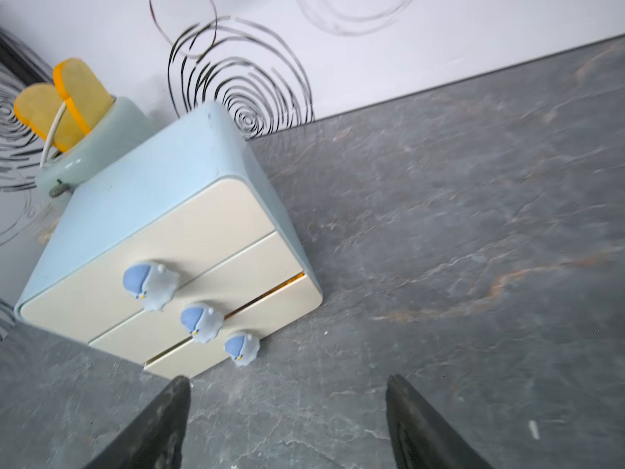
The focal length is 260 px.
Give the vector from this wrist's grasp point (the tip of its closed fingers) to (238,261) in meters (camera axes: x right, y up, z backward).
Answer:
(-0.047, 0.032, -0.094)

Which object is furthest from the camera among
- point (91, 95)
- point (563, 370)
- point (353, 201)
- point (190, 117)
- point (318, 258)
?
point (91, 95)

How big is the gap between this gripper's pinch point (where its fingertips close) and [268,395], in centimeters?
16.1

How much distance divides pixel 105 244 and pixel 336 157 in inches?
12.14

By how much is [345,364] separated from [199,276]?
138 millimetres

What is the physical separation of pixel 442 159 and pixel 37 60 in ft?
2.74

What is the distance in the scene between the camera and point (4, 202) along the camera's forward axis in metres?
0.49

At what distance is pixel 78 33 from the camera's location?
0.48 m

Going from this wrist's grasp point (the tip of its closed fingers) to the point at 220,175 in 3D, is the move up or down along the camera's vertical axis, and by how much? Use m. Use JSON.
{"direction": "up", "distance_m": 0.082}

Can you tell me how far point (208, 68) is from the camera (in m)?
0.49

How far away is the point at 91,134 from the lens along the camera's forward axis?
358 mm

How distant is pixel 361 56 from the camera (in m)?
0.43

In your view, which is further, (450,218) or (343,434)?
(450,218)

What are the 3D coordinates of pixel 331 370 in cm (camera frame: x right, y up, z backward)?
(1.5, -10.7, -22.5)

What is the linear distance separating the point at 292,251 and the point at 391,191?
167mm

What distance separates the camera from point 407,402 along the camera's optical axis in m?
0.08

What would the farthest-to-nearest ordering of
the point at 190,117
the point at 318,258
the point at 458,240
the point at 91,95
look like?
the point at 91,95, the point at 318,258, the point at 458,240, the point at 190,117

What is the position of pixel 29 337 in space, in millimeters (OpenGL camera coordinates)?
(-496, -168, -414)

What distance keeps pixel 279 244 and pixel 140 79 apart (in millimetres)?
573

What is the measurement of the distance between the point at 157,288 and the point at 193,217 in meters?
0.05

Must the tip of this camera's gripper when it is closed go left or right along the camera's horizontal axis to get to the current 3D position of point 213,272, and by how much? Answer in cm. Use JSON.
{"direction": "left", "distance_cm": 6.6}

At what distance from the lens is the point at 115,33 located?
0.47 m

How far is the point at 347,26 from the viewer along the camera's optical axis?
1.341 ft

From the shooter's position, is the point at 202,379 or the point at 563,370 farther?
the point at 202,379

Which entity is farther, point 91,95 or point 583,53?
point 91,95

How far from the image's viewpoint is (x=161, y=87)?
528 mm

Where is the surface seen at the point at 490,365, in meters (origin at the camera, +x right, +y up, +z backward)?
(0.122, -0.085, -0.195)
